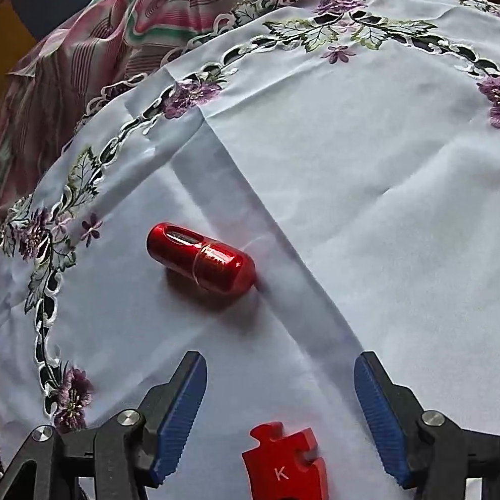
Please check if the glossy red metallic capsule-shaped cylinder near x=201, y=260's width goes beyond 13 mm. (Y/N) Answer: Y
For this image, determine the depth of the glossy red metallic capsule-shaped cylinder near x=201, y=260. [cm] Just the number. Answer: 15.5
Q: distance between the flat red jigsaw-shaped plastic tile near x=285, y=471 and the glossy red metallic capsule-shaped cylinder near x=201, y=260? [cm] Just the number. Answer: 10.9
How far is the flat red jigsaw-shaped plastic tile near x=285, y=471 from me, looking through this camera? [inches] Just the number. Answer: 4.5
